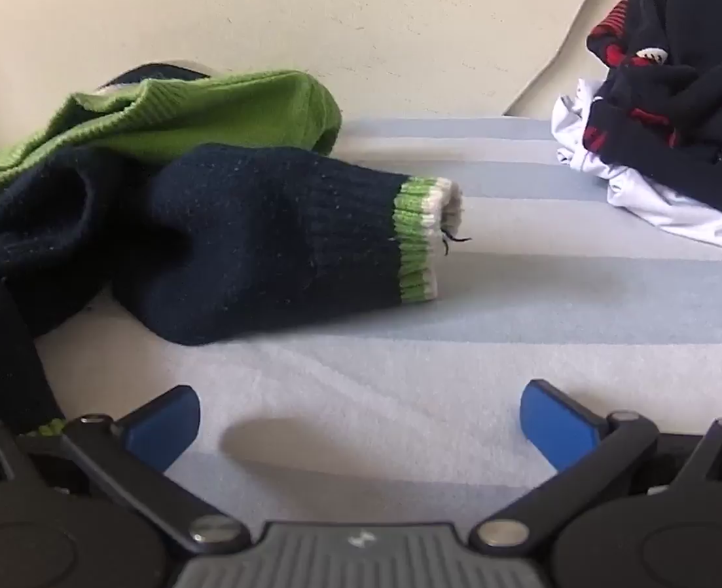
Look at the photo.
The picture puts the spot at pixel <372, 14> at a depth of 34.7 cm.
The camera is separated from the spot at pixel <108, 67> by 41.4 cm.
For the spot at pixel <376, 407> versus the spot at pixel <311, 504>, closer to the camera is the spot at pixel <311, 504>.
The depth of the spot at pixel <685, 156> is 17.6 cm.
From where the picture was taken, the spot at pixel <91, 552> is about 4.9 cm away.
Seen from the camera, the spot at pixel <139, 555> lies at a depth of 5.1 cm.
